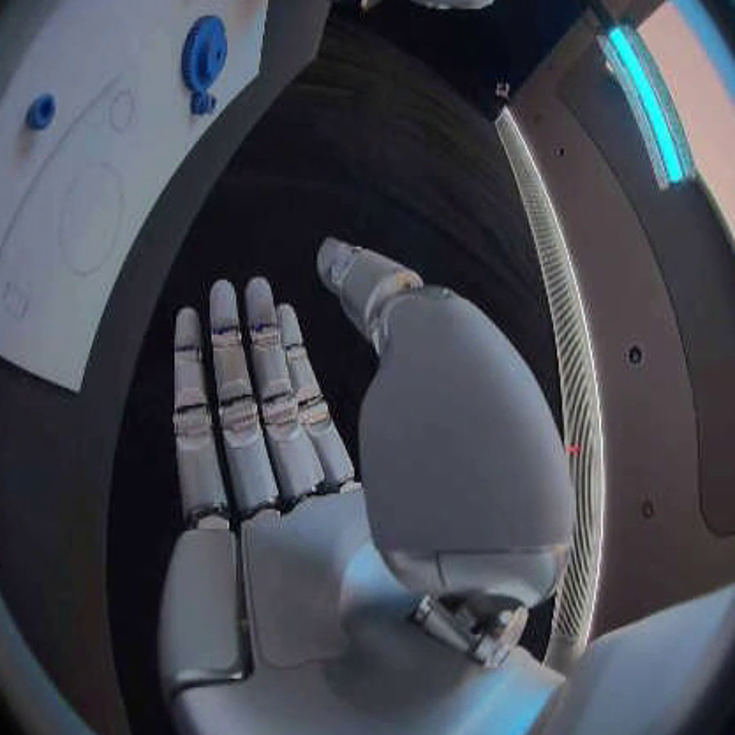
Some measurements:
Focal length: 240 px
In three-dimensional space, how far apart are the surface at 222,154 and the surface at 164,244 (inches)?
5.9
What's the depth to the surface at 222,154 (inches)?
10.1
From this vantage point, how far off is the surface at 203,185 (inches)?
9.5
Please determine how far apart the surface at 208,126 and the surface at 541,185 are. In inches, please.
79.4
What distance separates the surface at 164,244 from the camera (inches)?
7.9
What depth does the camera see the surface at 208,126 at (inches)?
7.2
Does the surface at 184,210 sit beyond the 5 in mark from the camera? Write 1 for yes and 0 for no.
1
